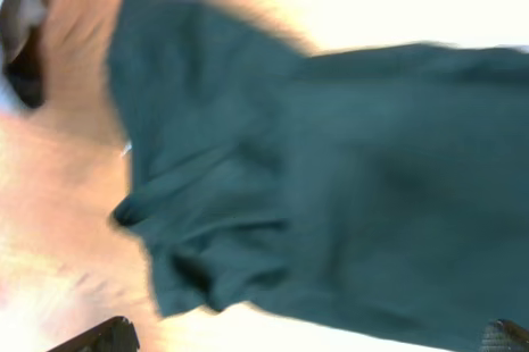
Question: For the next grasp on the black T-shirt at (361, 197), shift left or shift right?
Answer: right

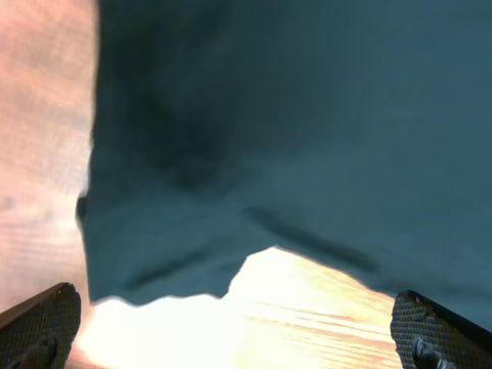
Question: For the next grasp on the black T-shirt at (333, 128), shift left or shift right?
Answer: right

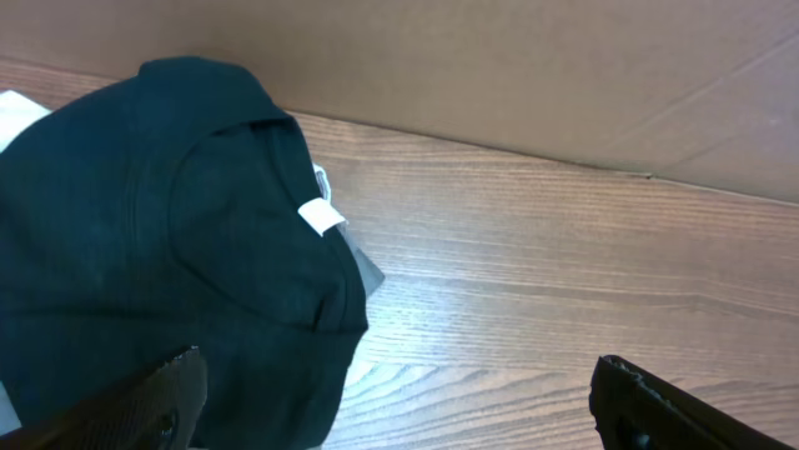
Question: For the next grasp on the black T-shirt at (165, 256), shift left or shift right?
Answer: left

